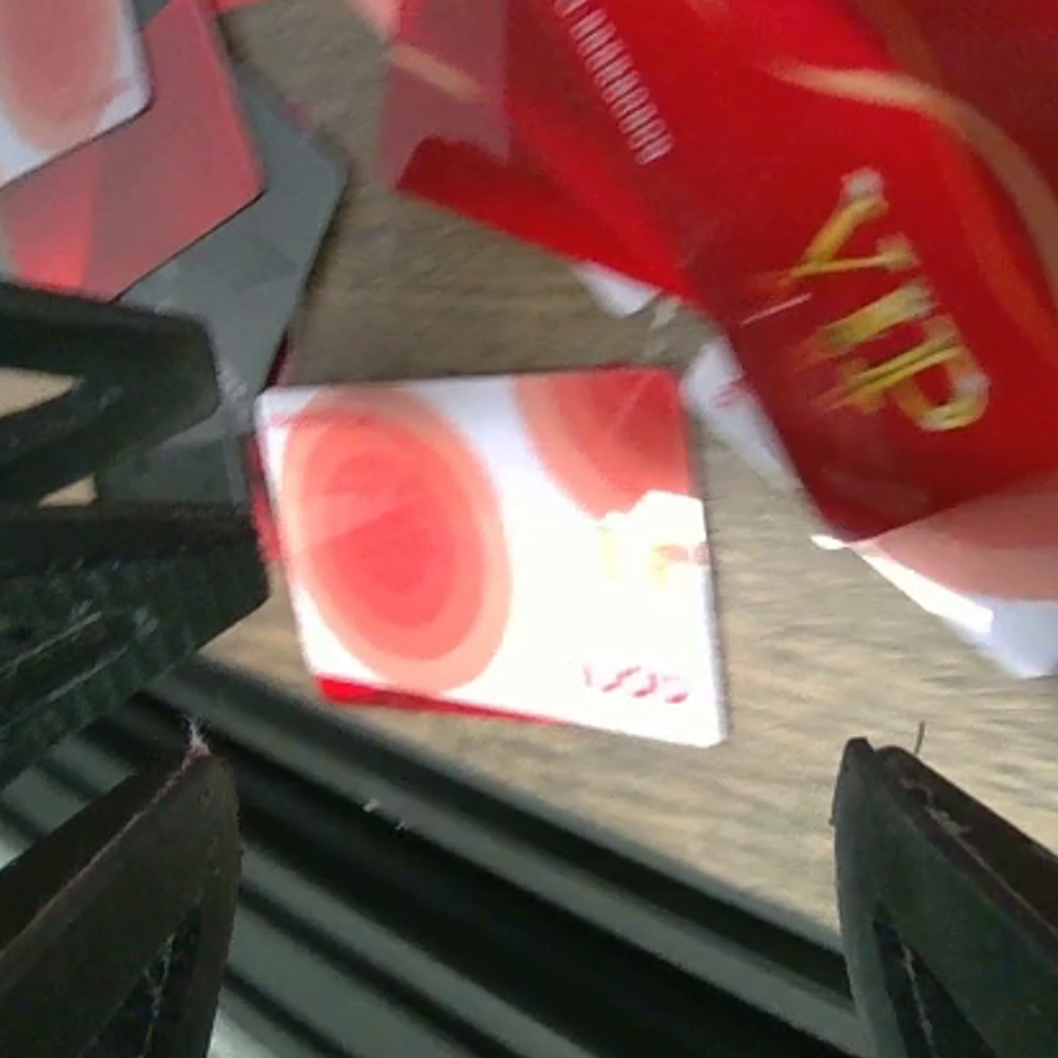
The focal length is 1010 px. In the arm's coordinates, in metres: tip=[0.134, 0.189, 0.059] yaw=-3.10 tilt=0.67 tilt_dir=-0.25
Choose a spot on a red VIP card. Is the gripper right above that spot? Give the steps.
Red VIP card: at (966, 299)
Spot straight below the gripper: (758, 630)
Gap right in the image ≈ 0.022 m
Gap up in the image ≈ 0.045 m
Image right, in the arm's axes = (cos(yaw), sin(yaw)) = (cos(-3.10), sin(-3.10)) = (-0.999, -0.042)
Image up, in the arm's axes = (-sin(yaw), cos(yaw)) = (0.042, -0.999)
Move = gap right × image right + gap up × image up = 0.022 × (-0.999, -0.042) + 0.045 × (0.042, -0.999) = (-0.020, -0.046) m
New position = tip + move = (0.134, 0.189) + (-0.020, -0.046) = (0.114, 0.143) m
Length of the move = √((-0.020)² + (-0.046)²) = 0.050 m
Lined up (within 0.02 m)? 0.050 ≥ 0.02, so no
